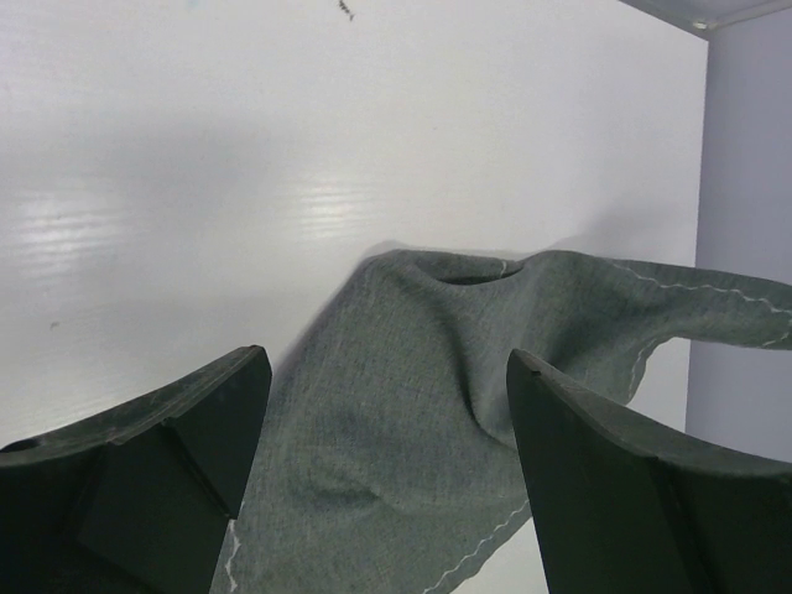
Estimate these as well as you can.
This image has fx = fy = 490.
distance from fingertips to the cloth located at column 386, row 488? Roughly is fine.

~20 cm

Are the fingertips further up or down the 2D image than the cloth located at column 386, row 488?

up

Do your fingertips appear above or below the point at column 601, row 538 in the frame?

above

